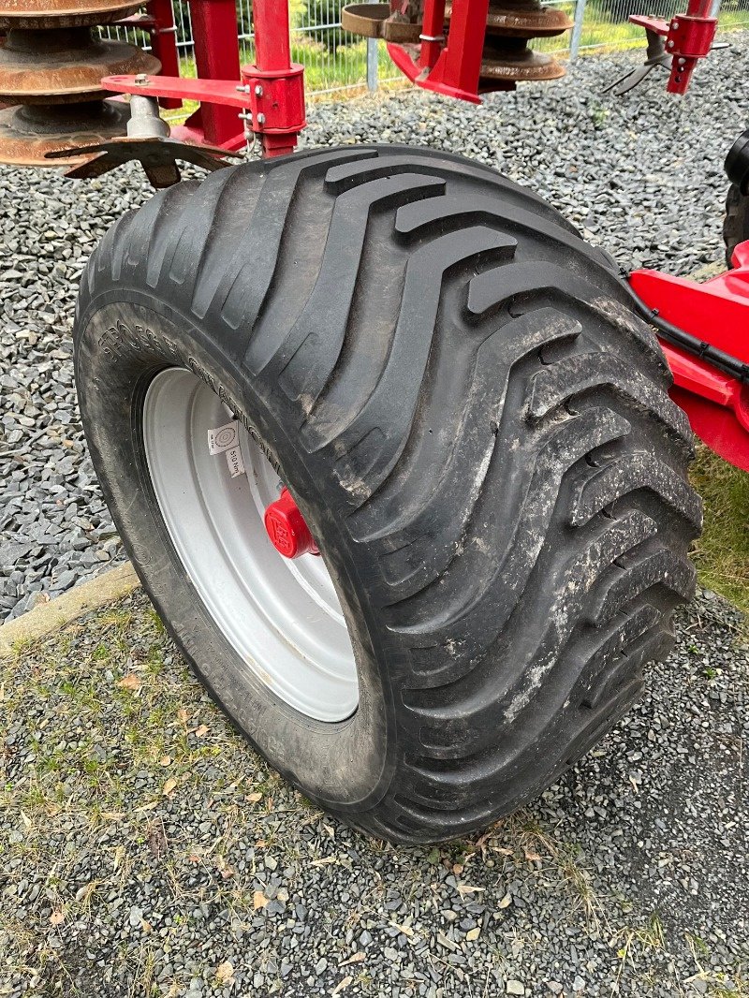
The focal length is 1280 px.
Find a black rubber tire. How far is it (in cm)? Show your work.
Pixel: (409, 462)
Edge pixels: (255, 167), (569, 760)
Size in pixels = √((569 - 255)² + (760 - 167)²) = 671 px
Physical size ≈ 97.6 cm
Depth = focal length · physical size / size in pixels = 1280 · 97.6 / 671 = 186.2 cm
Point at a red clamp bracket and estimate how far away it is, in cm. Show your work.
Pixel: (275, 106)
Edge pixels: (271, 70), (282, 154)
Size in pixels = √((282 - 271)² + (154 - 70)²) = 85 px
Physical size ≈ 15.4 cm
Depth = focal length · physical size / size in pixels = 1280 · 15.4 / 85 = 231.9 cm
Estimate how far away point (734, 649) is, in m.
2.640
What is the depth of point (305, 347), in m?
1.822
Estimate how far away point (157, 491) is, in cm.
251.4
